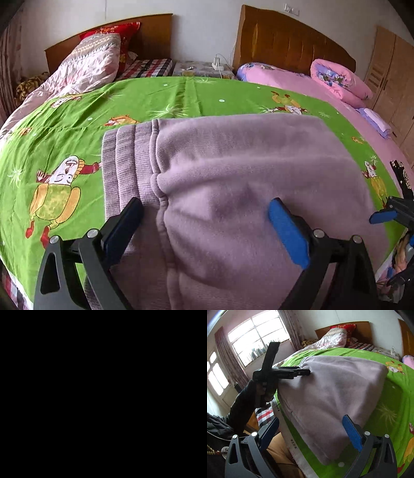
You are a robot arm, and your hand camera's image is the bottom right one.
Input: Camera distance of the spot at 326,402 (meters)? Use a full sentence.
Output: The spot at 326,402 appears at a camera distance of 0.133 meters.
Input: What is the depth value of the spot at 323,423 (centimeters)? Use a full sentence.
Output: Looking through the camera, the spot at 323,423 is about 11.1 centimeters away.
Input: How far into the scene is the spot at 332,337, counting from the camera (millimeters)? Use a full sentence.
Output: From where the picture was taken, the spot at 332,337 is about 1134 millimeters away.
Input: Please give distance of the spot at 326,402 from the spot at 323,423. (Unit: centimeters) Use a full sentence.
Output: As the crow flies, the spot at 326,402 to the spot at 323,423 is 3.8 centimeters.
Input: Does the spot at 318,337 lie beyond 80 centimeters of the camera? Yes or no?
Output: Yes.
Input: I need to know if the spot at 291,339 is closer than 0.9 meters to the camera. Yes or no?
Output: No.
